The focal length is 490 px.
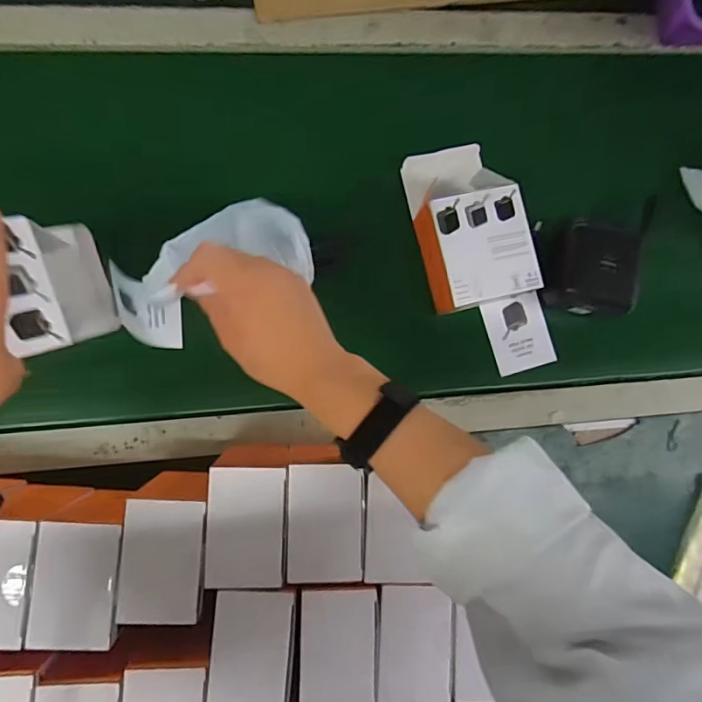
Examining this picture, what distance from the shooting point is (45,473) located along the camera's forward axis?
48.7 centimetres

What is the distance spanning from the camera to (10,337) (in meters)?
0.333

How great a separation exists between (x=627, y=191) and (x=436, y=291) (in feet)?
0.873

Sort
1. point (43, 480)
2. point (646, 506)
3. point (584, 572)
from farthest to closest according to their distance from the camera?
1. point (646, 506)
2. point (43, 480)
3. point (584, 572)

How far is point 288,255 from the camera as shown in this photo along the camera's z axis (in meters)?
0.436

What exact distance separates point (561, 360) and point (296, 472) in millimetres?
332

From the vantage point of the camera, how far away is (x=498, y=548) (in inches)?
10.93

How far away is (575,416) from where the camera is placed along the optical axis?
0.553 metres

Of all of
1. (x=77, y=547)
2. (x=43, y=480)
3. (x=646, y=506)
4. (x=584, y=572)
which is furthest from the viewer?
(x=646, y=506)

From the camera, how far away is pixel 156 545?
0.390 meters

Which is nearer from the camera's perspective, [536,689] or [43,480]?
[536,689]

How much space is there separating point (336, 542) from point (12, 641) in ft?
0.845

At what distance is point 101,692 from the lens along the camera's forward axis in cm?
37.9

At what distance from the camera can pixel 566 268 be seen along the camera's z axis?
1.728 feet

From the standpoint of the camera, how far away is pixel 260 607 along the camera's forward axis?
39.6 centimetres

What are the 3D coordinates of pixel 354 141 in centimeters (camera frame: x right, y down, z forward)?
(0.5, -25.7, 59.6)

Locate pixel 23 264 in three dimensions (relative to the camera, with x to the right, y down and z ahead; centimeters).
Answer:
(-23.3, -6.1, 34.6)

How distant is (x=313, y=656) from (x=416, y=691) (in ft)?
0.298

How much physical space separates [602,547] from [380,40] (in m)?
0.556

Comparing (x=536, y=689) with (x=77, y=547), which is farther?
(x=77, y=547)

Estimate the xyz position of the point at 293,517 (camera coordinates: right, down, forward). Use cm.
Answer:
(-4.7, 13.8, 40.3)

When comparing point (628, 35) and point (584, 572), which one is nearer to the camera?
point (584, 572)

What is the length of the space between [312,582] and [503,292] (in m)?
0.326
